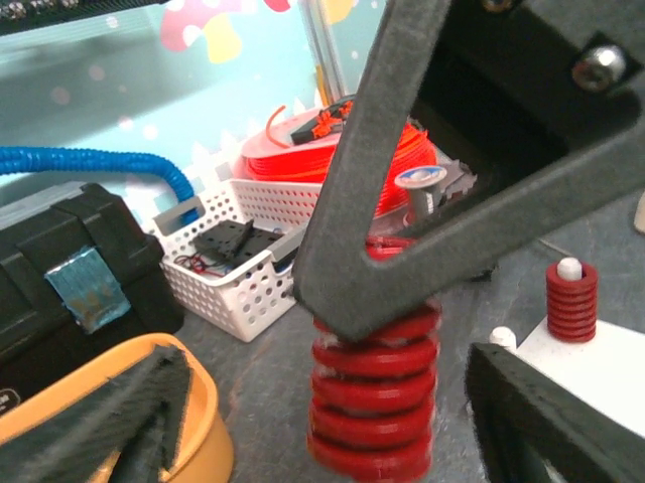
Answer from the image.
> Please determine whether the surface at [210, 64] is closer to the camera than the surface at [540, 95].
no
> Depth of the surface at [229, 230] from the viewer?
roughly 60.7cm
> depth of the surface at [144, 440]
roughly 8.4cm
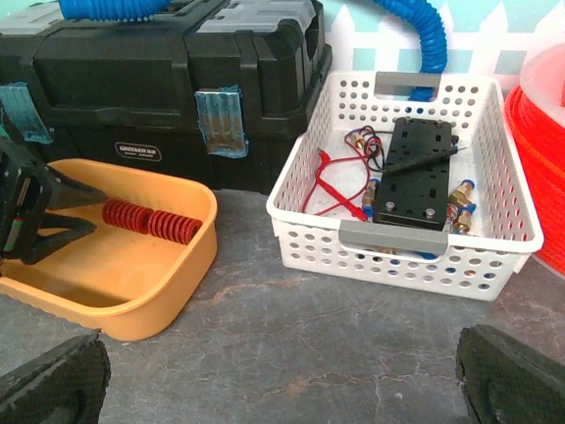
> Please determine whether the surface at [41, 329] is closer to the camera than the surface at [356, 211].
yes
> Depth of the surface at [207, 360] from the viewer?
roughly 30.7cm
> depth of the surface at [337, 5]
roughly 48.0cm
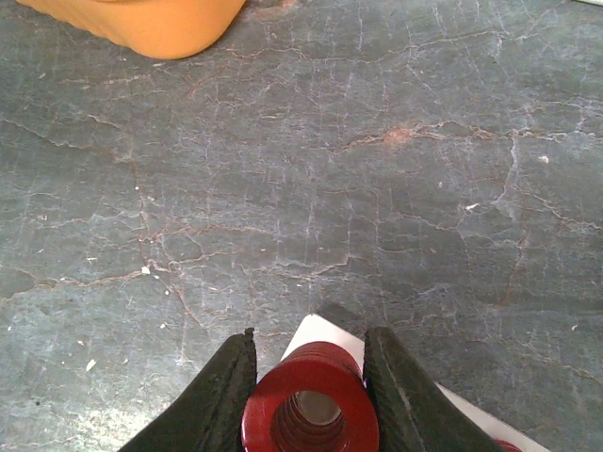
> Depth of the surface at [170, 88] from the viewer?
roughly 21.9cm
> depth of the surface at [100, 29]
roughly 20.7cm
